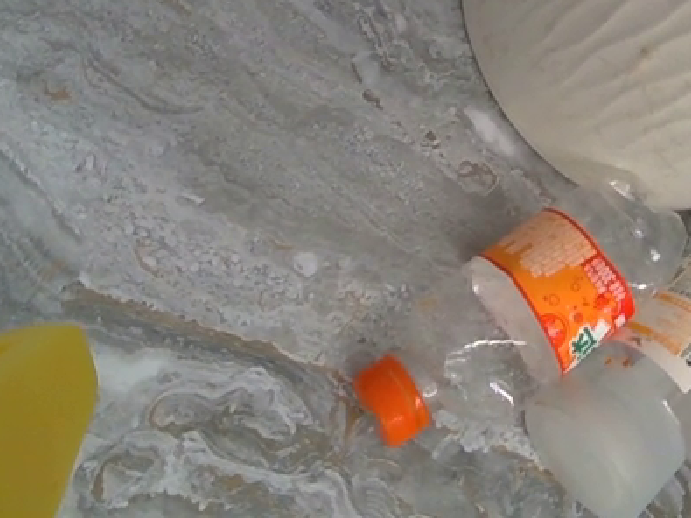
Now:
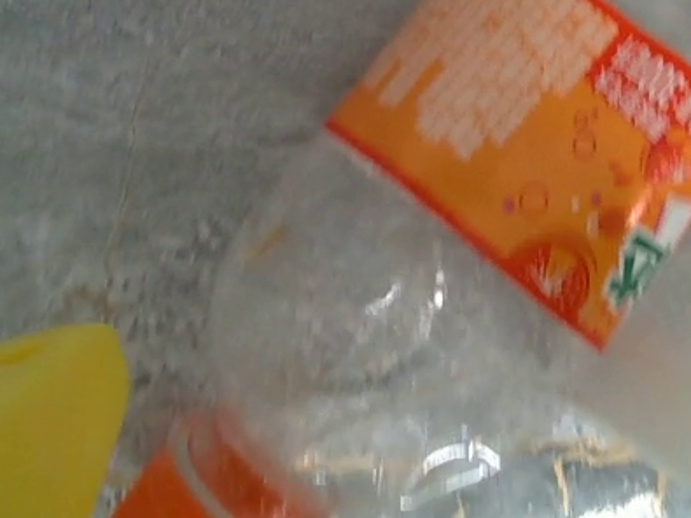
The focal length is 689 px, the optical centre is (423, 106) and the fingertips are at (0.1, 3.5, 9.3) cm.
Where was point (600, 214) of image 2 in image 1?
[575, 313]
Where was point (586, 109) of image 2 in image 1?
[578, 275]
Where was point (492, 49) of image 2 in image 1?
[551, 245]
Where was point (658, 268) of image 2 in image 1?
[591, 347]
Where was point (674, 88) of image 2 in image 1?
[610, 278]
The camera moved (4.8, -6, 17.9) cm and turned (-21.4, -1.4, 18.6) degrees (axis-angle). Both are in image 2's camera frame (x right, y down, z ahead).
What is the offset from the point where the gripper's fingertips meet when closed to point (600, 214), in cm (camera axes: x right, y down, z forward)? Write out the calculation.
Match in image 1: (575, 313)
Lens distortion: small
With the camera's turn undone = (575, 313) rotated by (21.4, 1.4, -18.6) degrees = (604, -6)
Disparity in y = -6 − 214 = -220 px
Pixels from centre = -6 − 106 = -112 px
Depth = (focal length × move down − pixels from centre × move ahead) / disparity = (689 × (-6) − (-112) × 17.9) / (-220) = (-4134 − (-2004.8)) / (-220) = -2129.2 / (-220) = 9.7 cm
Right of the camera = (x − centre x) × depth / focal length = (600 − 423) × 9.7 / 689 = 2.5 cm
Down from the camera = (y − centre y) × depth / focal length = (214 − 106) × 9.7 / 689 = 1.5 cm
From the fingertips = (right, down, depth) − fingertips = (2.5, 1.5, 9.7) − (0.1, 3.5, 9.3) = (2.4, -2.0, 0.4) cm
Would closing now pinch that exact spot? maybe
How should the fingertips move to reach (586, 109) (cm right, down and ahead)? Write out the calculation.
Match in image 1: (578, 275)
Lens distortion: small
With the camera's turn undone = (578, 275) rotated by (21.4, 1.4, -18.6) degrees = (599, -43)
Disparity in y = -43 − 109 = -152 px
Pixels from centre = -43 − 106 = -149 px
Depth = (focal length × move down − pixels from centre × move ahead) / disparity = (689 × (-6) − (-149) × 17.9) / (-152) = (-4134 − (-2667.1)) / (-152) = -1466.9 / (-152) = 9.7 cm
Right of the camera = (x − centre x) × depth / focal length = (586 − 423) × 9.7 / 689 = 2.3 cm
Down from the camera = (y − centre y) × depth / focal length = (109 − 106) × 9.7 / 689 = 0.0 cm
From the fingertips = (right, down, depth) − fingertips = (2.3, 0.0, 9.7) − (0.1, 3.5, 9.3) = (2.2, -3.5, 0.4) cm
Would closing now pinch that exact spot? no
